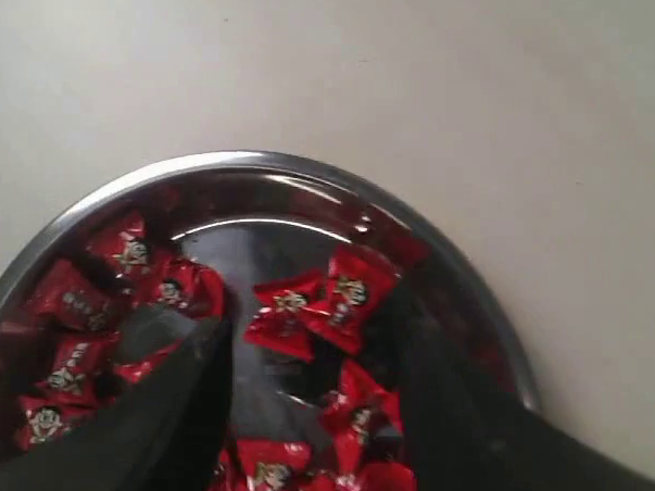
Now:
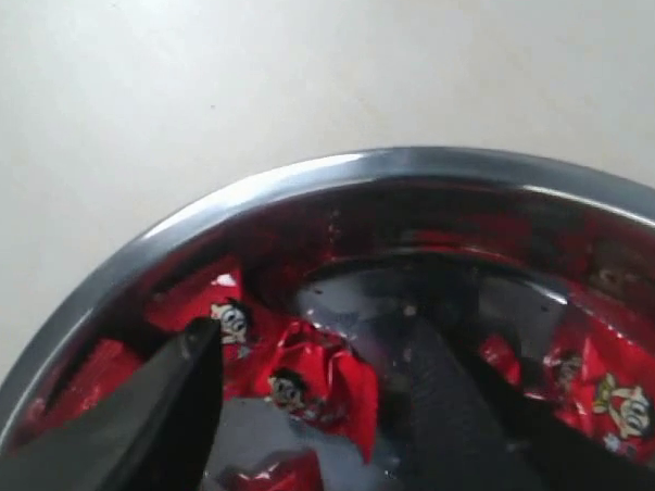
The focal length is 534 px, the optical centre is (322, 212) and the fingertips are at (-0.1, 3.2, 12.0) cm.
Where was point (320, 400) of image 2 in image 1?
[190, 296]
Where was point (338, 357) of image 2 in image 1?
[201, 272]
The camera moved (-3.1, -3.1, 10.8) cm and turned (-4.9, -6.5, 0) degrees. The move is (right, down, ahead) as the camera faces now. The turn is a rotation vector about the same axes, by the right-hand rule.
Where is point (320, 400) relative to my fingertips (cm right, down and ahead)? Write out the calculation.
In image 1: (190, 296)
Lens distortion: small
Corrected for the turn = (190, 296) rotated by (4.9, 6.5, 0) degrees = (254, 248)
Parallax in y = 248 − 400 = -152 px
Pixels from centre = 248 − 212 = 36 px
Depth = (focal length × move down − pixels from centre × move ahead) / parallax = (534 × (-3.1) − 36 × 10.8) / (-152) = (-1655.4 − 388.8) / (-152) = -2044.2 / (-152) = 13.4 cm
Right of the camera = (x − centre x) × depth / focal length = (320 − 322) × 13.4 / 534 = -0.1 cm
Down from the camera = (y − centre y) × depth / focal length = (400 − 212) × 13.4 / 534 = 4.7 cm
Offset = (right, down, depth) − fingertips = (-0.1, 4.7, 13.4) − (-0.1, 3.2, 12.0) = (0.0, 1.5, 1.4) cm
Between the fingers? no
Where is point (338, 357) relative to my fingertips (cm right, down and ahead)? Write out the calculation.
In image 1: (201, 272)
Lens distortion: small
Corrected for the turn = (201, 272) rotated by (4.9, 6.5, 0) degrees = (264, 225)
Parallax in y = 225 − 357 = -132 px
Pixels from centre = 225 − 212 = 13 px
Depth = (focal length × move down − pixels from centre × move ahead) / parallax = (534 × (-3.1) − 13 × 10.8) / (-132) = (-1655.4 − 140.4) / (-132) = -1795.8 / (-132) = 13.6 cm
Right of the camera = (x − centre x) × depth / focal length = (338 − 322) × 13.6 / 534 = 0.4 cm
Down from the camera = (y − centre y) × depth / focal length = (357 − 212) × 13.6 / 534 = 3.7 cm
Offset = (right, down, depth) − fingertips = (0.4, 3.7, 13.6) − (-0.1, 3.2, 12.0) = (0.5, 0.5, 1.6) cm
Between the fingers? maybe
